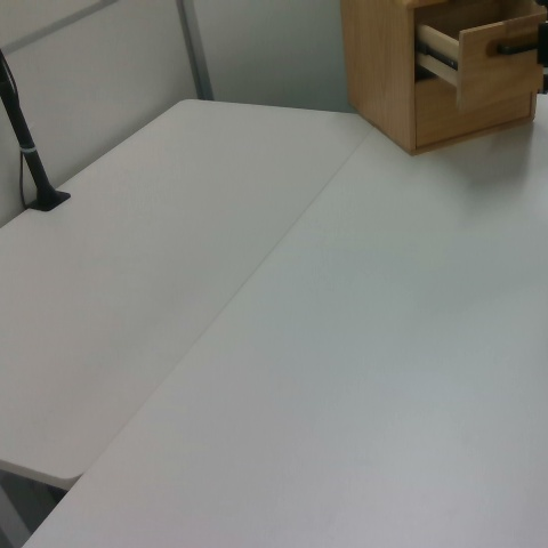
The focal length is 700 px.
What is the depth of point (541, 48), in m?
0.99
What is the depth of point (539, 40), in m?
0.99
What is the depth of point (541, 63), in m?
1.00
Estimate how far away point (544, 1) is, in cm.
99.2
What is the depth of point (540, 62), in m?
1.00
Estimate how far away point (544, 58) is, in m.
1.00
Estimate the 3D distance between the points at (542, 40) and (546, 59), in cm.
2.8
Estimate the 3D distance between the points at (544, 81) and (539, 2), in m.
0.11
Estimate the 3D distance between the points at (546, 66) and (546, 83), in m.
0.03
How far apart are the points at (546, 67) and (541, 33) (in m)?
0.06
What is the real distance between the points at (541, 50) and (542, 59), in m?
0.01
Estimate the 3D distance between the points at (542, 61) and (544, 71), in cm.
2.7
